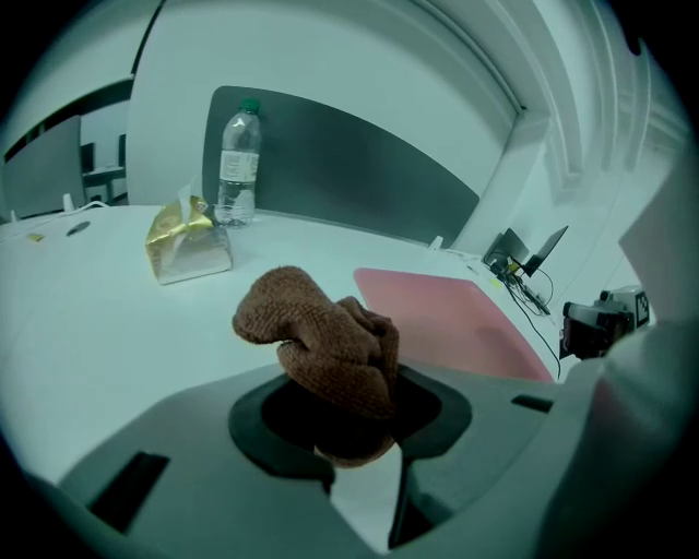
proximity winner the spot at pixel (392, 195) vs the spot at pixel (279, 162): the spot at pixel (279, 162)
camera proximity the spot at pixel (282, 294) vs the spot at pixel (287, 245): the spot at pixel (282, 294)
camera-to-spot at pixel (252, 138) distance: 19.1 cm
